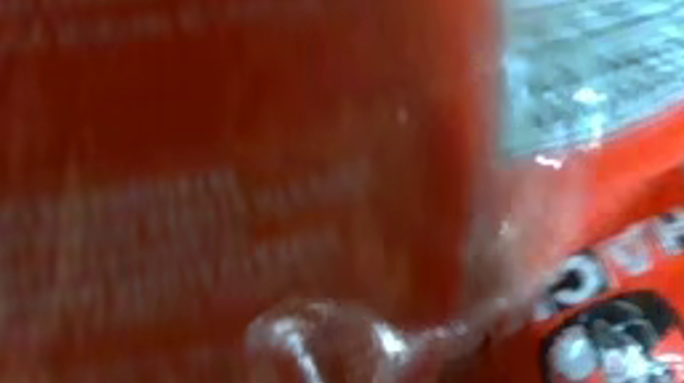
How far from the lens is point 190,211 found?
4.06 inches

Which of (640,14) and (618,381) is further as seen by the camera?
(640,14)

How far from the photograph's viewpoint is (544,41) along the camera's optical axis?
4.42 inches

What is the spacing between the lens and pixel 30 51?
97 millimetres

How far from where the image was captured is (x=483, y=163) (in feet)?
0.36

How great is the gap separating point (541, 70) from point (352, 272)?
37 mm

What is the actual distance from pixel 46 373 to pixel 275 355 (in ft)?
0.08

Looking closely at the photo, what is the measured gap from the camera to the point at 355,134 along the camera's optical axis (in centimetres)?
10.5

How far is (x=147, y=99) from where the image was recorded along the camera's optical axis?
10.0 cm

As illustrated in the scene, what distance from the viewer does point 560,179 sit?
0.373ft

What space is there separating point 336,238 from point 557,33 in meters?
0.04

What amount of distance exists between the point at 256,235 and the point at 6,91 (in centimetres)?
3.1

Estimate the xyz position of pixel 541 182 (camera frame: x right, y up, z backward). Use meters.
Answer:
(0.027, 0.001, -0.112)

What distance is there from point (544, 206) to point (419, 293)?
0.02 m

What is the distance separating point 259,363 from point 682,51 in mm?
74

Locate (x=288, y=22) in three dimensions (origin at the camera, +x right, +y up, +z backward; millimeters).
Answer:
(-6, 20, -102)

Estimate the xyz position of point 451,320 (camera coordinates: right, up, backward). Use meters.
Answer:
(0.014, -0.016, -0.105)

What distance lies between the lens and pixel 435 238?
0.11m

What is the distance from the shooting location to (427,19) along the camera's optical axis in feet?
0.34
